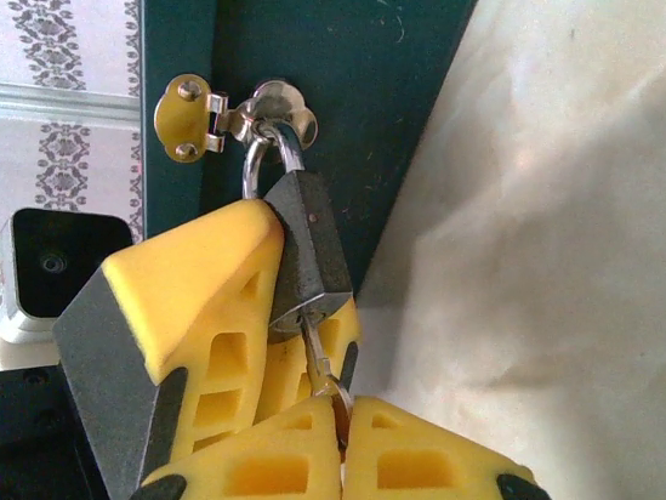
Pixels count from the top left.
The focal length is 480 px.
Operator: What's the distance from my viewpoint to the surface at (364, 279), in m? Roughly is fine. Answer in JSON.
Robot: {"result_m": 0.18}
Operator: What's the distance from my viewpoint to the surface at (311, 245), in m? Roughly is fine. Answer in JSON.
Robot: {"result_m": 0.10}
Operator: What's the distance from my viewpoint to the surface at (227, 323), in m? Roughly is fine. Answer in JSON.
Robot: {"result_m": 0.09}
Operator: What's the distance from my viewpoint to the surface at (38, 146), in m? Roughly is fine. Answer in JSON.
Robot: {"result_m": 0.73}
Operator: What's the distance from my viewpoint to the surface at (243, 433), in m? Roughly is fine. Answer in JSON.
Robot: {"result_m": 0.08}
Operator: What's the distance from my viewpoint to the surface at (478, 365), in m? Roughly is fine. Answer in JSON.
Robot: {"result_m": 0.11}
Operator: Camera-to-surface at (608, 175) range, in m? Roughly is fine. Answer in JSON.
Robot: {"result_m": 0.08}
